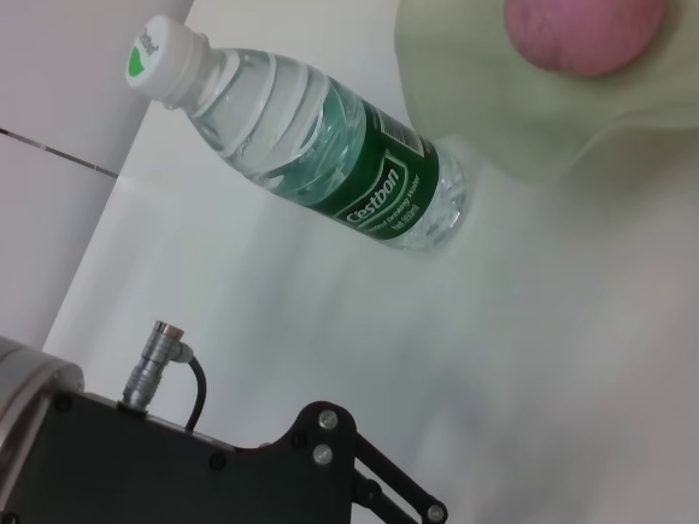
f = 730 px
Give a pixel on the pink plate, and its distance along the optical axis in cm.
not in this picture
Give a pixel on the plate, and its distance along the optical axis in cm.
(480, 118), 33.7 cm
